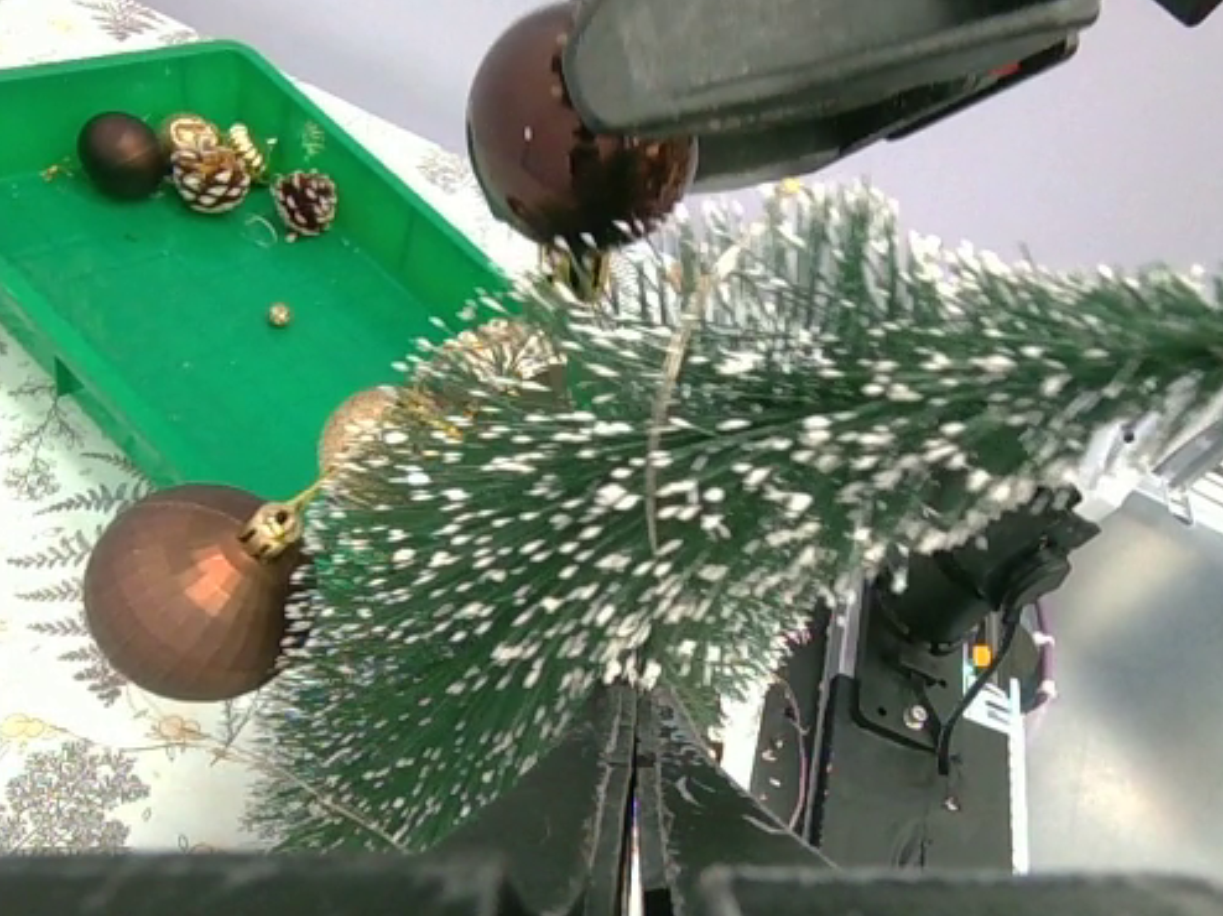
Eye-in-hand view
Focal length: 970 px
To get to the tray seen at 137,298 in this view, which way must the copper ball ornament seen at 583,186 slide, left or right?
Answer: Left.
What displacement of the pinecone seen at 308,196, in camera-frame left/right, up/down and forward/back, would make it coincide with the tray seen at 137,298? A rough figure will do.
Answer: 0.08 metres to the left, 0.08 metres down, 0.06 metres back.
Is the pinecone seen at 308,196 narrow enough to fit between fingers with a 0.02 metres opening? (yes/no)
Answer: No.
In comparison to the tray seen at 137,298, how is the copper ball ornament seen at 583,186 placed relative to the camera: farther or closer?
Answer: Closer.
